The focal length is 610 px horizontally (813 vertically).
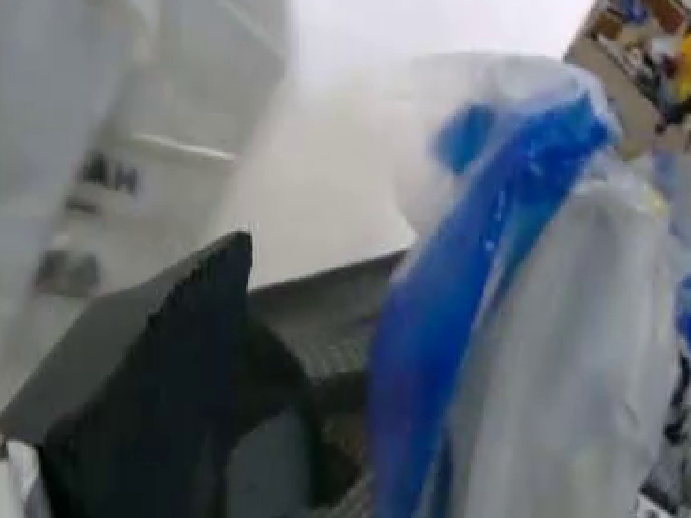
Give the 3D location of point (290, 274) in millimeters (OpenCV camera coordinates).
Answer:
(-48, 11, 575)

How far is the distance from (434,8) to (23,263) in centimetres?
31.7

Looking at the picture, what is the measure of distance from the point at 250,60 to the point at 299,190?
5.33 inches

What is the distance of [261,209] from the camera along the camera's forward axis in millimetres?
503

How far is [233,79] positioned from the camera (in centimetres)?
39.3

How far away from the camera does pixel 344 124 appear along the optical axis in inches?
19.76

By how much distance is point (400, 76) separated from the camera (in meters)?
0.506

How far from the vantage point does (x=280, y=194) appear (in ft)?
1.657

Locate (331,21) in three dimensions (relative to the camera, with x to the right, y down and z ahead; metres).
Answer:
(-0.008, -0.125, 0.432)

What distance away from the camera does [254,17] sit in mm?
374

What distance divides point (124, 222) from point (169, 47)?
3.96 inches

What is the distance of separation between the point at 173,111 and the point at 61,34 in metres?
0.094

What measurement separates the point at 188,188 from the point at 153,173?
2.9 cm

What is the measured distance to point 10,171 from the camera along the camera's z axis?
308mm

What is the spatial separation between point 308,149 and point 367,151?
6.5 centimetres

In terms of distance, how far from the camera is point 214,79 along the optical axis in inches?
15.23

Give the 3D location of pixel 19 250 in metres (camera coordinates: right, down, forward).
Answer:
(-0.160, -0.003, 0.330)

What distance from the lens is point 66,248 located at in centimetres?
40.3
